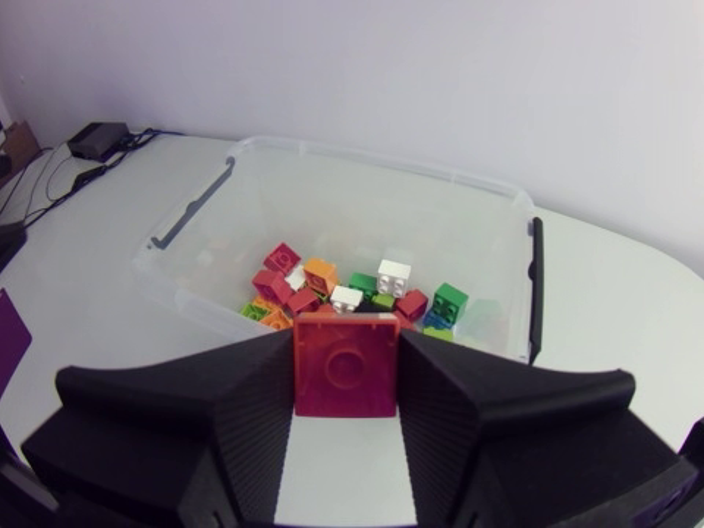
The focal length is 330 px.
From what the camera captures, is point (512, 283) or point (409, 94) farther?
point (409, 94)

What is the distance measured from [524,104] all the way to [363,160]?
0.289 metres

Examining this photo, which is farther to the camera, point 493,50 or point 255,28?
point 255,28

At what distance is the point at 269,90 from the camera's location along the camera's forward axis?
1.752 ft

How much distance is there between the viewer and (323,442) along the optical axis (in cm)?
29.6

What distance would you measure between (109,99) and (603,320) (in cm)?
124.4

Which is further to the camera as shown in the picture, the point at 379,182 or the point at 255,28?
the point at 255,28

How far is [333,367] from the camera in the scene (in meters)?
0.093

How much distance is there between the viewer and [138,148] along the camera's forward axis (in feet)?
2.249

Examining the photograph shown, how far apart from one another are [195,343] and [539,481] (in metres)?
0.402

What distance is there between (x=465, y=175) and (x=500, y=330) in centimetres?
12.9

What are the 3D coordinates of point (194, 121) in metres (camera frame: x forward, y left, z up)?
(0.661, 0.366, 0.328)

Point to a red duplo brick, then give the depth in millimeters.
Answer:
(348,365), 93 millimeters

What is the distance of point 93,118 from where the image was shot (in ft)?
2.635

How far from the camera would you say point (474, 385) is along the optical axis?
0.168ft

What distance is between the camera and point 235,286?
1.143 ft

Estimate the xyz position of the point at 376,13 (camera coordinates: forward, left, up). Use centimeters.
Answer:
(36.7, -3.4, 34.5)

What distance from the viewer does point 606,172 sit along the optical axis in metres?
0.396
